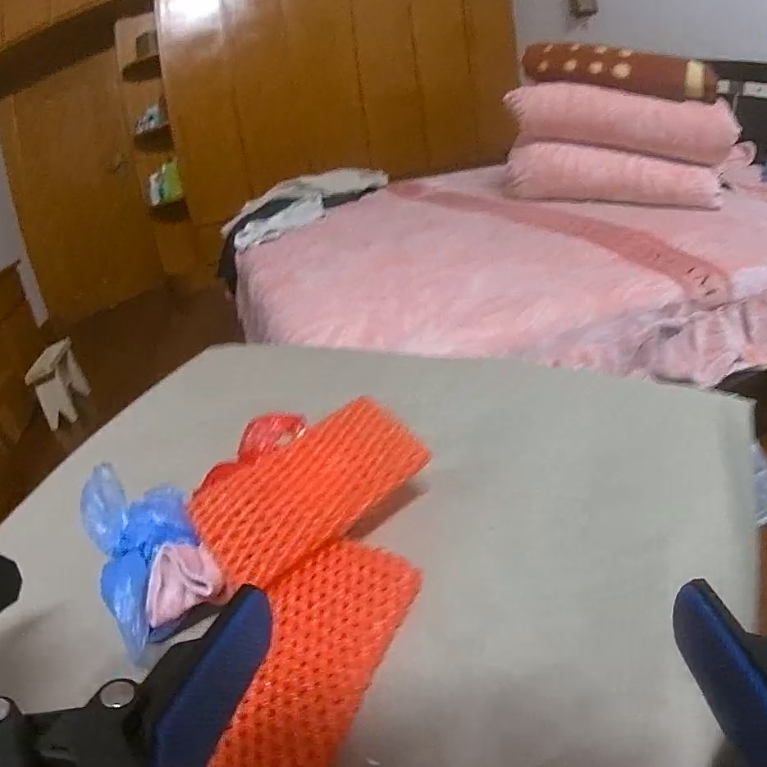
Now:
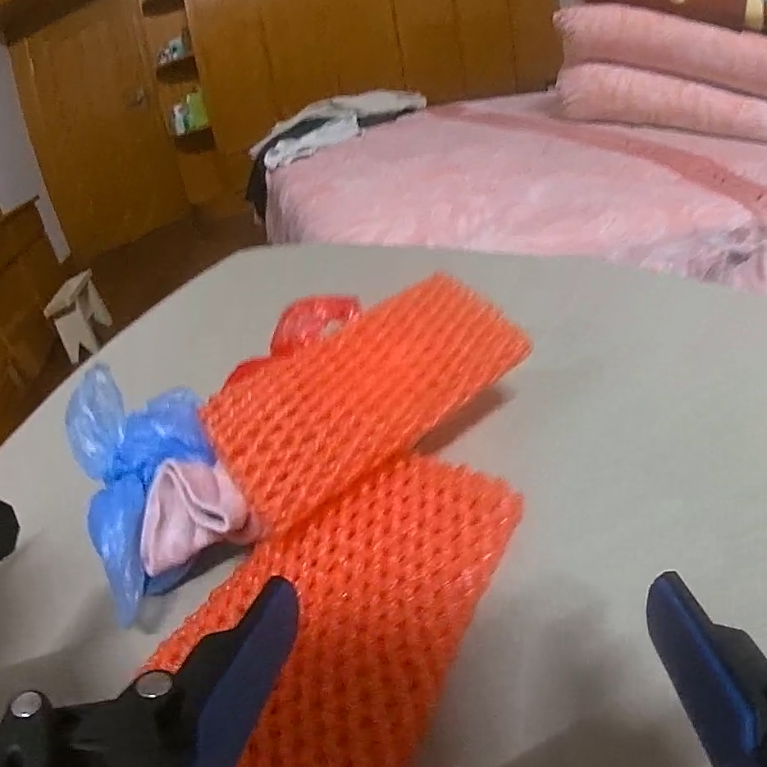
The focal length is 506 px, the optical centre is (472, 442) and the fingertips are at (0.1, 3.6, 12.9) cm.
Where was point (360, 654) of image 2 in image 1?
[301, 680]
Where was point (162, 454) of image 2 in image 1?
[158, 537]
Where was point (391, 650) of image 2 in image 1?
[323, 677]
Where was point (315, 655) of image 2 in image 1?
[271, 680]
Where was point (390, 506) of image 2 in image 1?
[325, 577]
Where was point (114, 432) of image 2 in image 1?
[119, 518]
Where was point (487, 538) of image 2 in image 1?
[392, 600]
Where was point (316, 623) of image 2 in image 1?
[272, 660]
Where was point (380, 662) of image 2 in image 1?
[315, 685]
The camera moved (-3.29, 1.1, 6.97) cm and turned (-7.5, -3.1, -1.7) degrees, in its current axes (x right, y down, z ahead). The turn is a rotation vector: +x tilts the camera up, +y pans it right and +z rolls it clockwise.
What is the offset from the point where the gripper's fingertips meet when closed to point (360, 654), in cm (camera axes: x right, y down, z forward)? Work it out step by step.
Same point in image 1: (301, 680)
Lens distortion: too large to triangulate
Estimated depth ≈ 14.6 cm
Right of the camera ≈ -3.5 cm
Down from the camera ≈ 6.6 cm
Offset = (right, down, depth) − fingertips = (-3.5, 6.6, 14.6) − (0.1, 3.6, 12.9) = (-3.6, 3.0, 1.7) cm
Between the fingers? no
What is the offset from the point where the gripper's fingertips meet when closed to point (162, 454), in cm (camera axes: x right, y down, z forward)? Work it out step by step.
Same point in image 1: (158, 537)
Lens distortion: too large to triangulate
Estimated depth ≈ 19.1 cm
Right of the camera ≈ -13.6 cm
Down from the camera ≈ 0.5 cm
Offset = (right, down, depth) − fingertips = (-13.6, 0.5, 19.1) − (0.1, 3.6, 12.9) = (-13.7, -3.1, 6.2) cm
Between the fingers? no
